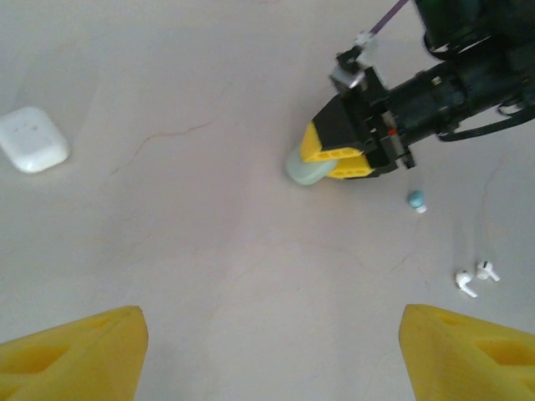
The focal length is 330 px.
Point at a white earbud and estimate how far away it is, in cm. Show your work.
Position in the image: (463, 277)
Edge pixels: (462, 271), (467, 294)
Span in the image = √((467 - 462)² + (294 - 271)²) = 24 px
Real span ≈ 2.7 cm
Distance = focal length · real span / span in the image = 330 · 2.7 / 24 = 37.1 cm
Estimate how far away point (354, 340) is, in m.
0.30
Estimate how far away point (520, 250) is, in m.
0.42
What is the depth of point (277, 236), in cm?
32.8
